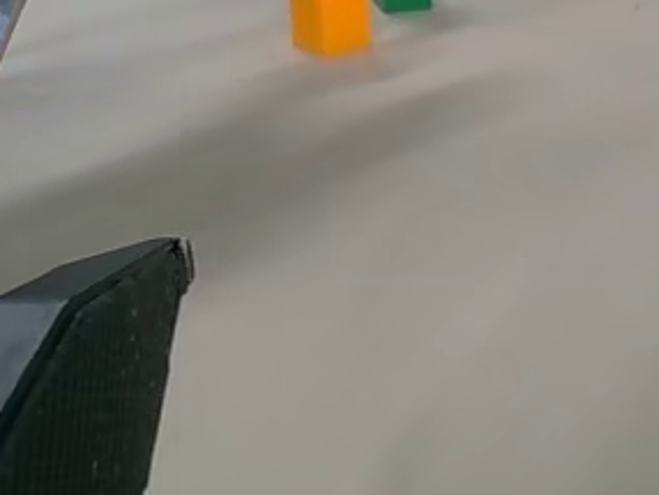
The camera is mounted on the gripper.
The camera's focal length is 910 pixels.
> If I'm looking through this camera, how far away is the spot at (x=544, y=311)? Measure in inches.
11.1 in from the camera.
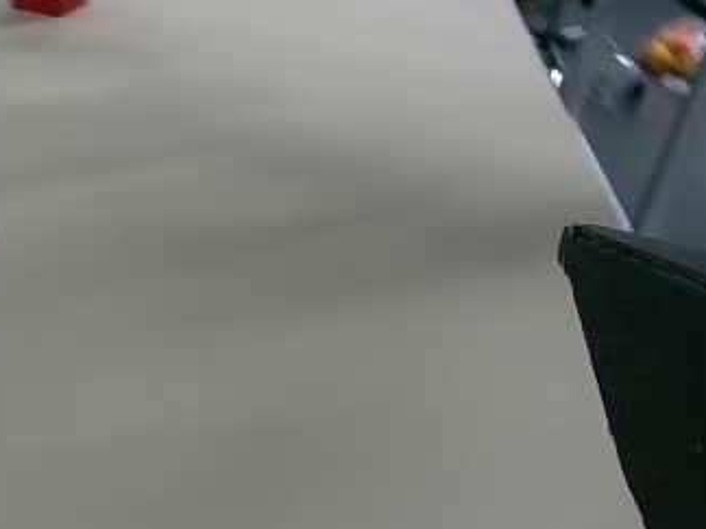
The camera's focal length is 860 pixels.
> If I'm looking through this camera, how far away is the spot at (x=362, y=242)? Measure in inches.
10.9 in from the camera.
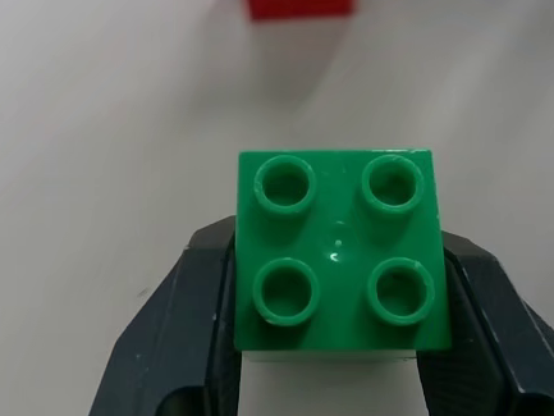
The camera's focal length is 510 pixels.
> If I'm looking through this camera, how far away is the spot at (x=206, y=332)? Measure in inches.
2.5 in from the camera.
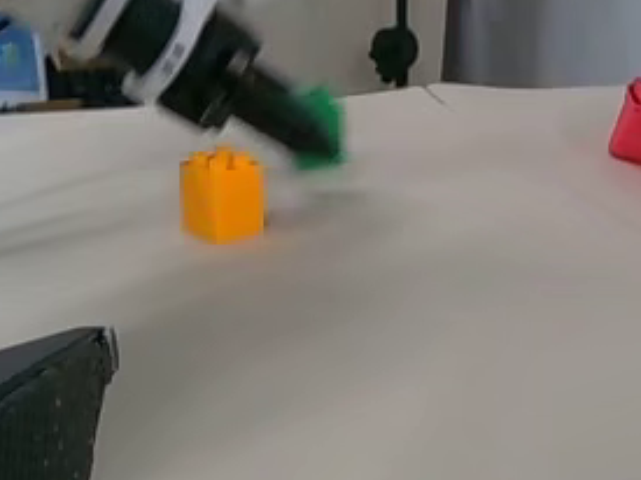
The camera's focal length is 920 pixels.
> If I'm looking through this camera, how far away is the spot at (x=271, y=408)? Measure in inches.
12.8 in from the camera.
